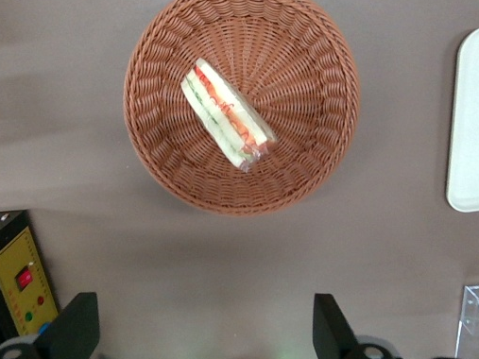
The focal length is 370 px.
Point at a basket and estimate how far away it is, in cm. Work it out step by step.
Pixel: (309, 172)
Opposite edges: (157, 181), (325, 13)
Span in pixels = √((325 - 157)² + (181 - 13)²) = 238 px
Actual span ≈ 29.2 cm
Distance from the camera = focal length × actual span / span in pixels = 370 × 29.2 / 238 = 45.4 cm
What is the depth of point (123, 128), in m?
0.52
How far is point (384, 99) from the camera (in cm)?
50.7
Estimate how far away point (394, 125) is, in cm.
52.0
